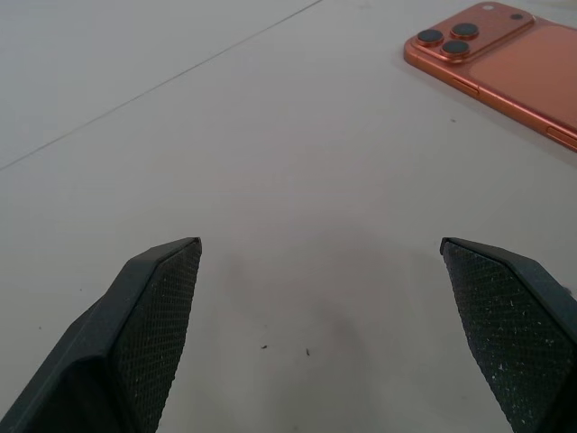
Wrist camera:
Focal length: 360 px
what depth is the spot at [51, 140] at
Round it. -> I'd say 9 inches.
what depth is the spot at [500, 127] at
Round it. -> I'd say 7 inches.
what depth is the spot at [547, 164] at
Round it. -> I'd say 6 inches.
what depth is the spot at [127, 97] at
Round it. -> I'd say 9 inches.
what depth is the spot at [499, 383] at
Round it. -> I'd say 3 inches.
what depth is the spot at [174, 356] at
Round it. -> I'd say 3 inches.
